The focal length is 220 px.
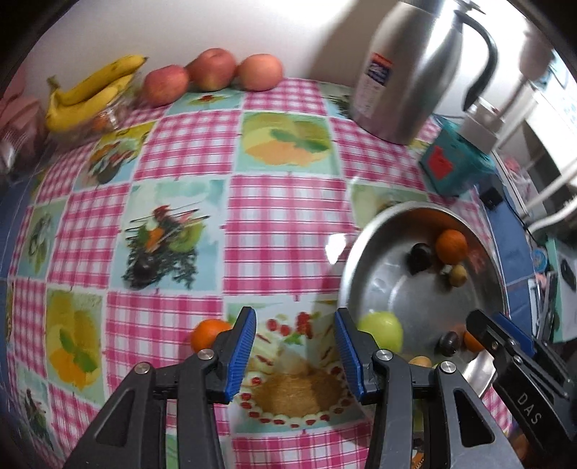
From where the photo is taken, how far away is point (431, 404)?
0.056 metres

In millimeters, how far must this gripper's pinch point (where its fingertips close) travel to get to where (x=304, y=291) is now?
56

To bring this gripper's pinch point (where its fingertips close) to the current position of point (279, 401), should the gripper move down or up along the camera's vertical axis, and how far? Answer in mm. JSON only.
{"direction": "down", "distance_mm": 86}

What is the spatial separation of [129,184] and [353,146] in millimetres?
282

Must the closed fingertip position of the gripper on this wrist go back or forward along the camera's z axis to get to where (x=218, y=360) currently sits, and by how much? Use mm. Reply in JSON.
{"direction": "back", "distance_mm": 61}

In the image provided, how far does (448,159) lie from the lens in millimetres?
214

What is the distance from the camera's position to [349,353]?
83 mm

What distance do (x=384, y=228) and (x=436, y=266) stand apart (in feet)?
0.299

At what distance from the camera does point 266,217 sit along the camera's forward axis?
204mm

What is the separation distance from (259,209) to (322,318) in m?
0.115

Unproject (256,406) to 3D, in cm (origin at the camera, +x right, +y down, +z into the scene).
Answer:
(-2.9, 12.3, 14.8)

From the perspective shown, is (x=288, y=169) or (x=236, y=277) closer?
(x=236, y=277)

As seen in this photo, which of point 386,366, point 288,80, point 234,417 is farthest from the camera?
point 288,80

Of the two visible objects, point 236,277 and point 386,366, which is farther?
point 236,277

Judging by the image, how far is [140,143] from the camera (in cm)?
21.8

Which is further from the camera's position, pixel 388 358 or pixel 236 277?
pixel 236 277

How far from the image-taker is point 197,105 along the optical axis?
0.838ft

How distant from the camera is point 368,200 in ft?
0.749

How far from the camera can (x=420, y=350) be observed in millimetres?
179

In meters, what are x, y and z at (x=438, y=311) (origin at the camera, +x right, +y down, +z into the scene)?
(0.158, 0.062, 0.196)

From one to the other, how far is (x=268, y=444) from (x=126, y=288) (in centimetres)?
18.8

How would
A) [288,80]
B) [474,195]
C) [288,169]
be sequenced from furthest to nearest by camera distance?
[288,80] > [474,195] > [288,169]

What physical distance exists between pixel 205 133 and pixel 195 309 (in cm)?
21.0

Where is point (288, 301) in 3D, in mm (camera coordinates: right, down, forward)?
(-3, 39, 181)

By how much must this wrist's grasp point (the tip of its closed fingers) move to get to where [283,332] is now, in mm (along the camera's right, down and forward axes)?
(-7, 29, 42)

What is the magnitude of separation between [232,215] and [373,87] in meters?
0.246

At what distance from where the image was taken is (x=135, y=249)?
6.98 inches
